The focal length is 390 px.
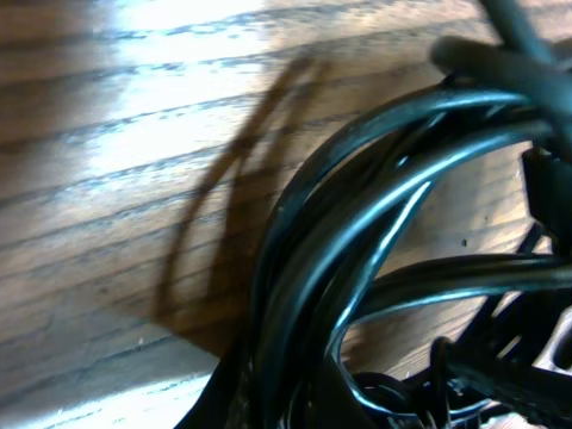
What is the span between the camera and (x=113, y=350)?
77 mm

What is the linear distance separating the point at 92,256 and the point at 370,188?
0.172 feet

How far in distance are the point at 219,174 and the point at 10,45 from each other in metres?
0.037

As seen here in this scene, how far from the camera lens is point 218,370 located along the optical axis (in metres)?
0.072

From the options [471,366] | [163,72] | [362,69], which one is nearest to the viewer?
[163,72]

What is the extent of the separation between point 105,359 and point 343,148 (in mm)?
63

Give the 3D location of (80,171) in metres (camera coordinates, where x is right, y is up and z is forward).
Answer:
(-0.033, 0.007, 0.061)

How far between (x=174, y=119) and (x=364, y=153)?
0.037 meters

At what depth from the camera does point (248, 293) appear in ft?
0.298

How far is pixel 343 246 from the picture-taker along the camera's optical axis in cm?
7.5

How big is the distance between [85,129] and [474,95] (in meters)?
0.069

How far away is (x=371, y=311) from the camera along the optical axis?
0.276 ft

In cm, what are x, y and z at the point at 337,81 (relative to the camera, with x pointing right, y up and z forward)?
(1.1, 2.8, 8.2)

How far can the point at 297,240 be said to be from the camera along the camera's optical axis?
7.9 cm

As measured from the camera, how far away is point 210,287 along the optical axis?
8.4 centimetres

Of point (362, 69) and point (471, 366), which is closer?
point (362, 69)

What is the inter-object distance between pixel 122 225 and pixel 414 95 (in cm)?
5.9

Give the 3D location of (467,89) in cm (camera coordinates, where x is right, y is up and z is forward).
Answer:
(3.5, 2.4, 7.4)

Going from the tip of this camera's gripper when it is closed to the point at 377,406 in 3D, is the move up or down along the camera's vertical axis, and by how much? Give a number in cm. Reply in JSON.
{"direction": "down", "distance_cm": 2.6}

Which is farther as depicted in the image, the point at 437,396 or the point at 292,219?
the point at 437,396

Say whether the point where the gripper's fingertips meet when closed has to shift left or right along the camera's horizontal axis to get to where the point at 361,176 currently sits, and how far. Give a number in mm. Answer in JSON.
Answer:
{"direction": "right", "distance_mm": 17}

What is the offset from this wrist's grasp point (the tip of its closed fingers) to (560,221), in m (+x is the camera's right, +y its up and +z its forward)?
(0.073, 0.032, 0.006)

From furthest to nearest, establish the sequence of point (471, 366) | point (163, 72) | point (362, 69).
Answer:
point (471, 366) → point (362, 69) → point (163, 72)

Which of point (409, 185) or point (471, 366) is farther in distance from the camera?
point (471, 366)

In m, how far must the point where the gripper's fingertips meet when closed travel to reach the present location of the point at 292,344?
0.017

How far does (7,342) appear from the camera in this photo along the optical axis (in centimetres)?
6.5

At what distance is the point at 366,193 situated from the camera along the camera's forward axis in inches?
2.96
